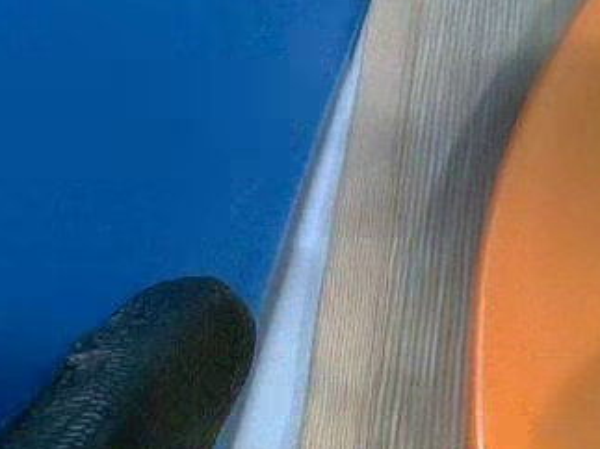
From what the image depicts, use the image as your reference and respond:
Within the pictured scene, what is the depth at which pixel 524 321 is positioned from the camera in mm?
111

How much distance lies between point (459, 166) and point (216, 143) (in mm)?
49

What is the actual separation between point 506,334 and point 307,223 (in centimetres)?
5.7

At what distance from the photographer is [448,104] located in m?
0.160

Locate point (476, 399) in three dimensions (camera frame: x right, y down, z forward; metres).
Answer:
(0.026, 0.025, 0.107)

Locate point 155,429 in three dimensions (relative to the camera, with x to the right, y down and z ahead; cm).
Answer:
(-1.4, 2.0, 7.5)

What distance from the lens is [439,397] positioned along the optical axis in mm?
122

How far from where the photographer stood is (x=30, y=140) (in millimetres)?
97

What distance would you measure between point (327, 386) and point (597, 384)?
4.8cm

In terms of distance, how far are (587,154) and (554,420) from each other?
46 millimetres

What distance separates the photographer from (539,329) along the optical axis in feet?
0.362

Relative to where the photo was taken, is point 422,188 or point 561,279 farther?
point 422,188

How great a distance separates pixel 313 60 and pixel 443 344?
65 millimetres

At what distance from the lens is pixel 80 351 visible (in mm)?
79

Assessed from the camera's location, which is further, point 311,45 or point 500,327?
point 311,45

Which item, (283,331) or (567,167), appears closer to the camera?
(567,167)

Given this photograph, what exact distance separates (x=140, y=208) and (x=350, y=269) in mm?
48

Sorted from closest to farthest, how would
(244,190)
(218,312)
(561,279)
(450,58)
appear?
(218,312) < (561,279) < (244,190) < (450,58)

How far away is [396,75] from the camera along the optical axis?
0.171 meters

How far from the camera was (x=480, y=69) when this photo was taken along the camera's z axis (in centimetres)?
16.2

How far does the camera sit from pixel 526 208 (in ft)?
0.393

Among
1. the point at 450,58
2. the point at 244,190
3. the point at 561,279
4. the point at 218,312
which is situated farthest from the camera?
the point at 450,58

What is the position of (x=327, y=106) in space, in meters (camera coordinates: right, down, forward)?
(0.006, -0.025, 0.164)
